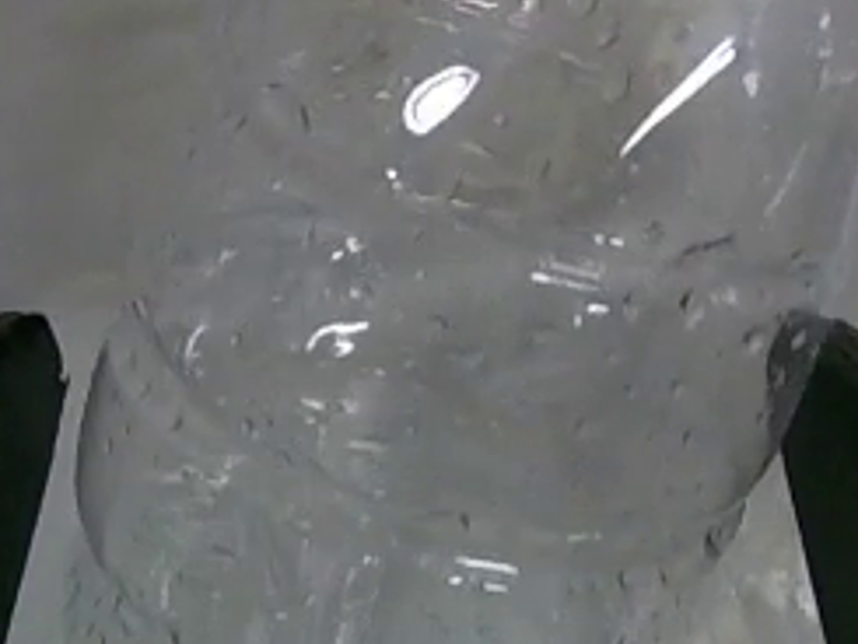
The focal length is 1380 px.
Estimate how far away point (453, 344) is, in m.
0.144
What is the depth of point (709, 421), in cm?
15.1
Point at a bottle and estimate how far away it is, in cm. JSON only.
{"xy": [429, 421], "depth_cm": 14.7}
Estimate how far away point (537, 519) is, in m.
0.152
